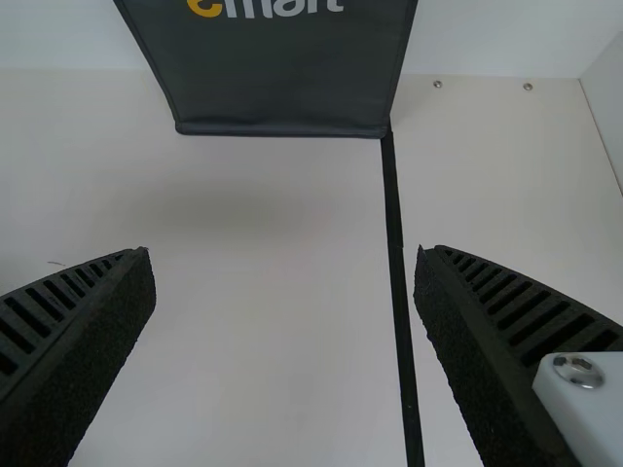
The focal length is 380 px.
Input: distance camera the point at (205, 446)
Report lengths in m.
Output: approximately 0.379 m
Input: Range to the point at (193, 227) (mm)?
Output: approximately 480 mm
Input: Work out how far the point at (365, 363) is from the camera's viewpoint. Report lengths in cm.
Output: approximately 41.4 cm
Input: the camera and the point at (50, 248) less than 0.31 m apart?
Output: no
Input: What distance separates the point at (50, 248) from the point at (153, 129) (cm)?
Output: approximately 20.7 cm
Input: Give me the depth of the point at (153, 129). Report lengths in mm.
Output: approximately 544 mm
